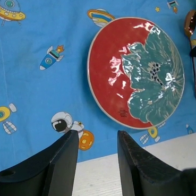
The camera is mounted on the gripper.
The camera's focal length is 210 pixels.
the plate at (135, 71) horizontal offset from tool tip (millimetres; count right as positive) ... 67
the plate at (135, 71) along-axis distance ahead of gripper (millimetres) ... 235
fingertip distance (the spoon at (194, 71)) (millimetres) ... 401
